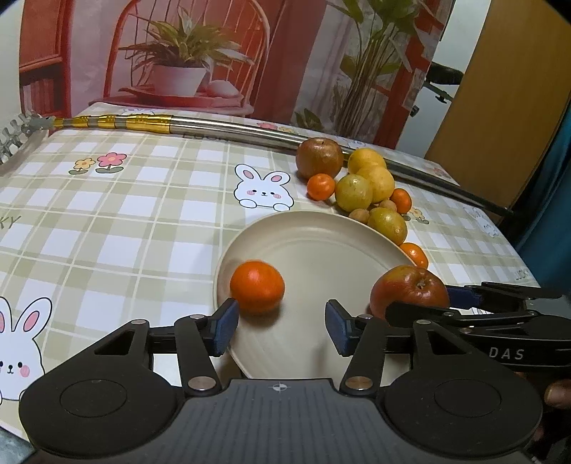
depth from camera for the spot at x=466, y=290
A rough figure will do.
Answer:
The depth is 19 cm.
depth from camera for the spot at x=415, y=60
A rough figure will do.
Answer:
The depth is 61 cm.
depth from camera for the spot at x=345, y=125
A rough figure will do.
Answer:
The depth is 75 cm.
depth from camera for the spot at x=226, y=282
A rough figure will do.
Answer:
The depth is 18 cm.
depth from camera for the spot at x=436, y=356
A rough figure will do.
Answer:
The depth is 6 cm.
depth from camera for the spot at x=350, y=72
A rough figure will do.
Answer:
The depth is 63 cm.
